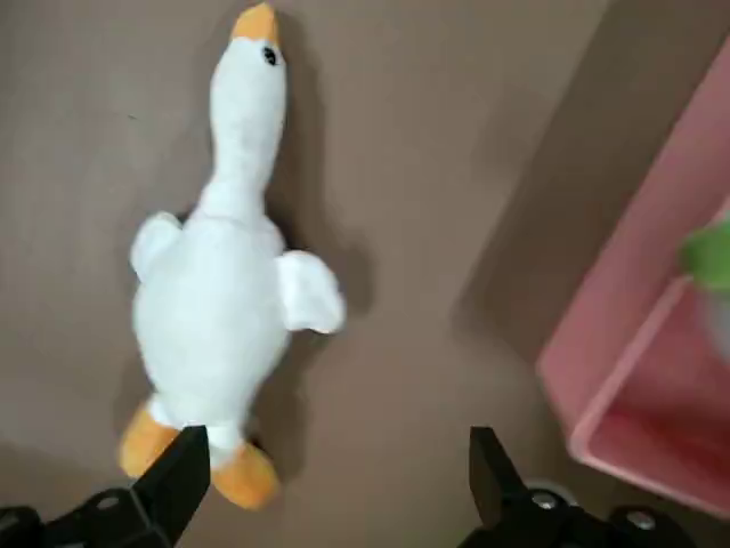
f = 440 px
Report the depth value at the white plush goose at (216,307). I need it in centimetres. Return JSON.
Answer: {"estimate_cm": 27.1}
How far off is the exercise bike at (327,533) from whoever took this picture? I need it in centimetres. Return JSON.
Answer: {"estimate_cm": null}
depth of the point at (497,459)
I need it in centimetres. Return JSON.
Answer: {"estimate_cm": 11.5}
